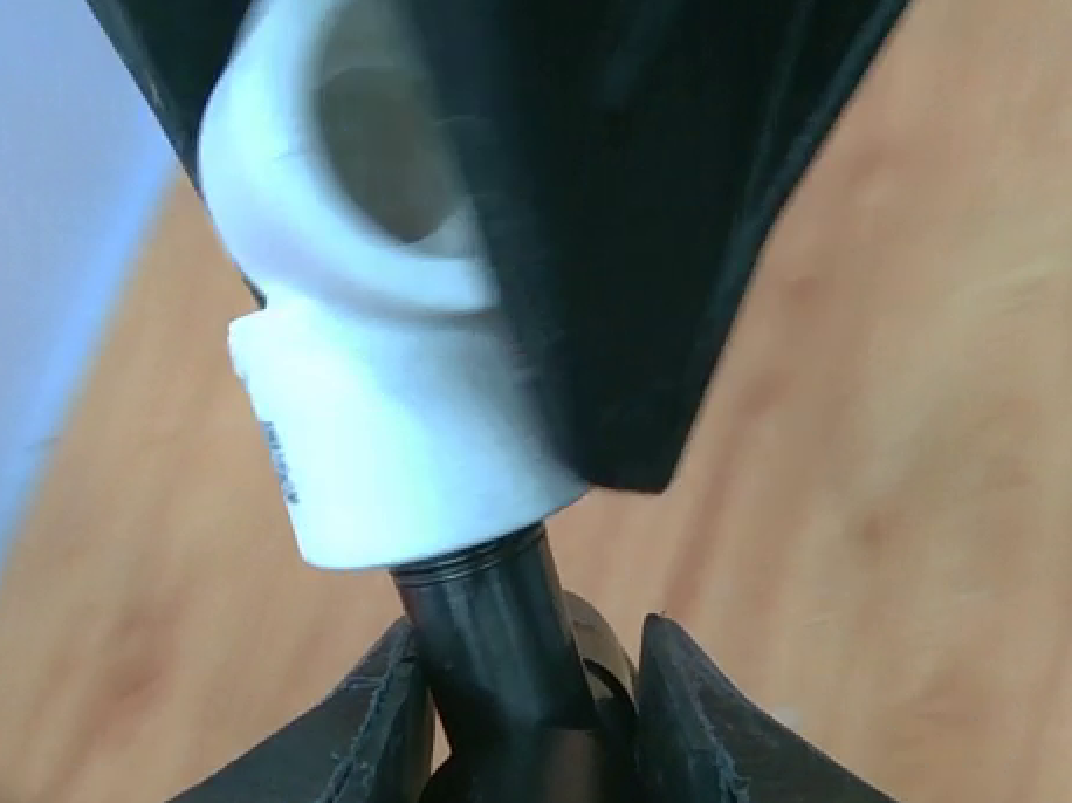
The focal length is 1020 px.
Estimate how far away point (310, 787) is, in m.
0.08
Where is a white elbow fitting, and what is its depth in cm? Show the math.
Location: (382, 375)
Edge pixels: (248, 18), (454, 548)
Span in pixels = √((454 - 248)² + (548 - 18)²) = 569 px
Physical span ≈ 5.6 cm
Depth = focal length · physical span / span in pixels = 1020 · 5.6 / 569 = 10.0 cm
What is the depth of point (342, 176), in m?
0.10
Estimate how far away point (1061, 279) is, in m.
0.37
